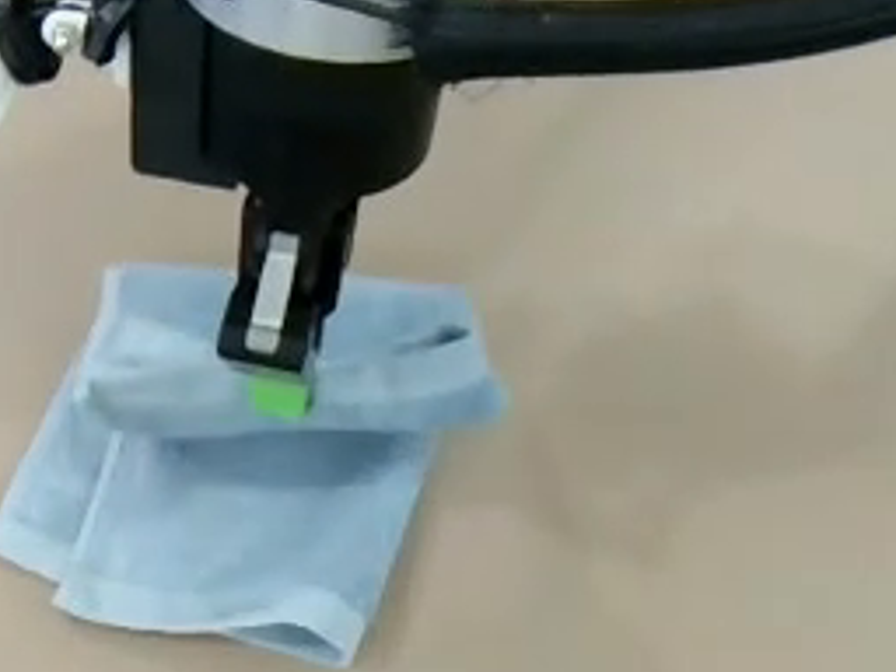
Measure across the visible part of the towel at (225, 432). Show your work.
Physical size: about 17.6 cm
Edge pixels: (79, 363), (408, 520)
Apparent size = sqrt((408 - 79)^2 + (520 - 363)^2) = 365 px
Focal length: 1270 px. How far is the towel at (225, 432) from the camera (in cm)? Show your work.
Distance from the camera = focal length * physical size / apparent size = 1270 * 17.6 / 365 = 61.2 cm
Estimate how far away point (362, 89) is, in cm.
33.1
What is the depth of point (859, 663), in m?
0.54
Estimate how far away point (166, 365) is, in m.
0.59
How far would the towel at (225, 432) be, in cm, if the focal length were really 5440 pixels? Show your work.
Distance from the camera = focal length * physical size / apparent size = 5440 * 17.6 / 365 = 262.3 cm
